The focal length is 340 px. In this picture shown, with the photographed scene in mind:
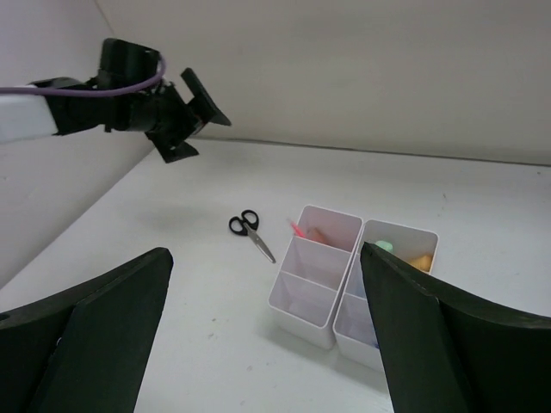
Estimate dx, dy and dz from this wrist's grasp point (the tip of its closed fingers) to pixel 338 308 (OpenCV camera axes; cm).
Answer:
(8.5, 10.9, 29.0)

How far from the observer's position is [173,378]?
1.673ft

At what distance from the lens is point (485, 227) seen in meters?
0.57

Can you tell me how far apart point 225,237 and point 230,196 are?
129 mm

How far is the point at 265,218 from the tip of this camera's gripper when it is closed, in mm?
565

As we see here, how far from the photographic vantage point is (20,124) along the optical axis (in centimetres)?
37.4

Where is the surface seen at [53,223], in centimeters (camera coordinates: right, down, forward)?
(-56.6, 3.7, 85.2)

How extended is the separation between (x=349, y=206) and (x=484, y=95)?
31.6 centimetres

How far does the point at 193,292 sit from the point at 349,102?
0.52m

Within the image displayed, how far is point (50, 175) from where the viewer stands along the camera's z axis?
0.83 m

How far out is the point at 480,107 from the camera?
2.085 ft

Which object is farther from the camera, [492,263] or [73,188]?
[73,188]

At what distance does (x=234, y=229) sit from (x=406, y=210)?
13.49 inches

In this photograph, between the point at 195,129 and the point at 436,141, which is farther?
the point at 436,141

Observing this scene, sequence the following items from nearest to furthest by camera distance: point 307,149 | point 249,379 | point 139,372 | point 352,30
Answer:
point 139,372 < point 249,379 < point 352,30 < point 307,149

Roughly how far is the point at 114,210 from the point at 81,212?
12.4 centimetres

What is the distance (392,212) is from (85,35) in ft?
2.88

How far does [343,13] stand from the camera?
0.63 meters

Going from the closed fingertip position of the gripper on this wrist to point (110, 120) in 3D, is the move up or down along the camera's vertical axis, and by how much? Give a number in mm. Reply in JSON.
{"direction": "up", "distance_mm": 133}

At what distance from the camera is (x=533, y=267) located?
0.50 metres

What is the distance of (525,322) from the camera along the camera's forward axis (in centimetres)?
6.5

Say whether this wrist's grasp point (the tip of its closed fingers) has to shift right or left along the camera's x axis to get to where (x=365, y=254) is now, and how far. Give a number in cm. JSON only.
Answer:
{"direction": "right", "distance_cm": 4.2}

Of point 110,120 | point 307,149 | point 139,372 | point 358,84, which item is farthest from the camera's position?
point 307,149

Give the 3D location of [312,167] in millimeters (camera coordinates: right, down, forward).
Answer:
(84, -98, 804)

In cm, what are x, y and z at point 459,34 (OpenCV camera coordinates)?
(30.8, -29.5, 56.9)

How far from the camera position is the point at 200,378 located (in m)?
0.50
